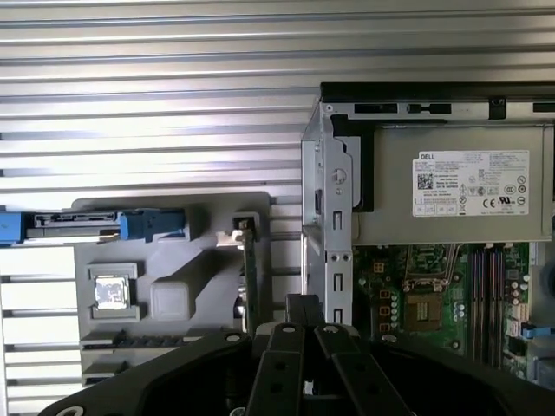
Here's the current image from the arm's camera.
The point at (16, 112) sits 14.7 inches from the camera.
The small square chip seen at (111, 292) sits 14.3 inches from the camera.
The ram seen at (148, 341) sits 14.6 inches from the camera.
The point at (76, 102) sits 14.6 inches from the camera.
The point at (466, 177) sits 8.8 inches from the camera.
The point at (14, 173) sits 14.8 inches from the camera.
